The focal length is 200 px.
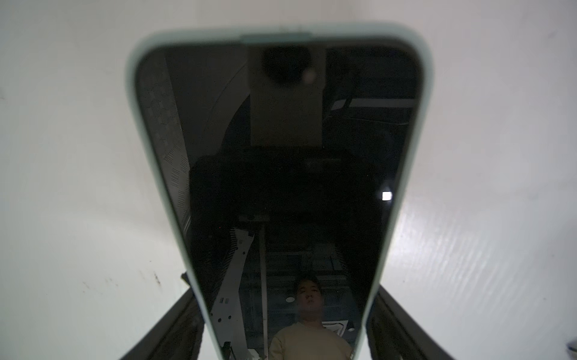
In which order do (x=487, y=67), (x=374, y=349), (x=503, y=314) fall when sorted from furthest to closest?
(x=503, y=314), (x=374, y=349), (x=487, y=67)

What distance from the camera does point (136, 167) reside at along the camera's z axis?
0.09 metres

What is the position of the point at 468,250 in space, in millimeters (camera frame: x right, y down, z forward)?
(83, 31, 91)

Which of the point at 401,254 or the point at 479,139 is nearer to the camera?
the point at 479,139

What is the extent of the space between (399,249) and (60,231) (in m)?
0.17

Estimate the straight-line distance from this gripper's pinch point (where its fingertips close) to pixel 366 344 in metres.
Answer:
0.08

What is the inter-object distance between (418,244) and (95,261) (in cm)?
17.1

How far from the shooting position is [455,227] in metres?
0.09

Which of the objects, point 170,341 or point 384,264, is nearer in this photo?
point 170,341

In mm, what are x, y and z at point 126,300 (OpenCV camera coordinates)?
(-100, 72, 126)

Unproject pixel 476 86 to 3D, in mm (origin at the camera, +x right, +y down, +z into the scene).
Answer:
(61, -27, 65)

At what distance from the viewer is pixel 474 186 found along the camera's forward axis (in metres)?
0.08

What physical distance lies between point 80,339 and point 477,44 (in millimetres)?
273

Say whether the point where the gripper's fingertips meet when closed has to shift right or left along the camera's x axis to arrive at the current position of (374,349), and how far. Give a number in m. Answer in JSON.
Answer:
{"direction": "right", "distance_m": 0.037}

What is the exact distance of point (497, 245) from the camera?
8.9cm

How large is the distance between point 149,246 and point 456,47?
0.15 meters

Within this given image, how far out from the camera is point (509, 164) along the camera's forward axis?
74 mm

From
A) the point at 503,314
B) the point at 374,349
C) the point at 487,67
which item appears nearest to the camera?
the point at 487,67

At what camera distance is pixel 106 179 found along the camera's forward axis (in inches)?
3.56

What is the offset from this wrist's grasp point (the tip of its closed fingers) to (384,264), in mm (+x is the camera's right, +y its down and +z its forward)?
(49, -10, 5)

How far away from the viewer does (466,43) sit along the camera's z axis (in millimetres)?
60

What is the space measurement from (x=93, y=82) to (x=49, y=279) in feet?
0.42

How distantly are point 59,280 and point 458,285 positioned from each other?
226mm

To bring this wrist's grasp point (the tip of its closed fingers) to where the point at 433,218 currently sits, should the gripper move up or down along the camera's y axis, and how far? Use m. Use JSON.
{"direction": "up", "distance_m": 0.033}

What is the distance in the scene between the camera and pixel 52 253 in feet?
0.37

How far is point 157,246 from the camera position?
0.347 ft

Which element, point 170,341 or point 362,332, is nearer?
point 170,341
